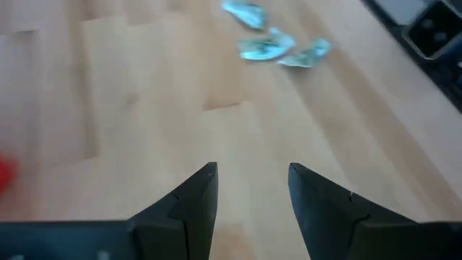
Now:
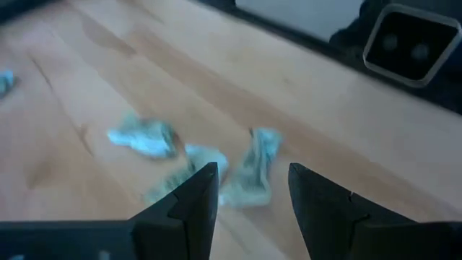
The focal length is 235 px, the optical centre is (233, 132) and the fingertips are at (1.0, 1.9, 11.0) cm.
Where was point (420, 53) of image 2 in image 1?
[439, 38]
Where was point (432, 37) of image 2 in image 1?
[449, 29]
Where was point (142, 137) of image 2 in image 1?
[246, 12]
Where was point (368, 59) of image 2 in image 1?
[407, 33]
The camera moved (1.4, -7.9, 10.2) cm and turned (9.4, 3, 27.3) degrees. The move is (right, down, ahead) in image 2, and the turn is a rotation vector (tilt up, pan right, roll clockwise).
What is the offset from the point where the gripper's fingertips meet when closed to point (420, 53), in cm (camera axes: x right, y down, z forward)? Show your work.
In image 1: (439, 38)
Lens distortion: small
With the camera's turn undone = (439, 38) rotated by (-9.4, -3, -27.3) degrees = (355, 11)
Disparity in x = 355 - 420 = -65 px
Pixels from centre = 355 - 233 = 122 px
Depth = (focal length * move right - pixels from centre * move ahead) / disparity = (235 * 1.4 - 122 * 10.2) / (-65) = (329 - 1244.4) / (-65) = -915.4 / (-65) = 14.1 cm
Right of the camera ≈ 11.4 cm
Down from the camera ≈ -4.7 cm
Offset = (right, down, depth) - fingertips = (11.4, -4.7, 14.1) - (1.0, 1.9, 11.0) = (10.4, -6.6, 3.1) cm
Between the fingers? no
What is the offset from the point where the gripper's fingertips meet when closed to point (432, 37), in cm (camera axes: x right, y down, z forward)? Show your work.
In image 1: (449, 29)
Lens distortion: small
With the camera's turn undone = (449, 29) rotated by (-9.4, -3, -27.3) degrees = (358, 1)
Disparity in x = 358 - 432 = -74 px
Pixels from centre = 358 - 233 = 125 px
Depth = (focal length * move right - pixels from centre * move ahead) / disparity = (235 * 1.4 - 125 * 10.2) / (-74) = (329 - 1275) / (-74) = -946 / (-74) = 12.8 cm
Right of the camera ≈ 11.0 cm
Down from the camera ≈ -5.3 cm
Offset = (right, down, depth) - fingertips = (11.0, -5.3, 12.8) - (1.0, 1.9, 11.0) = (10.0, -7.2, 1.8) cm
Between the fingers? no
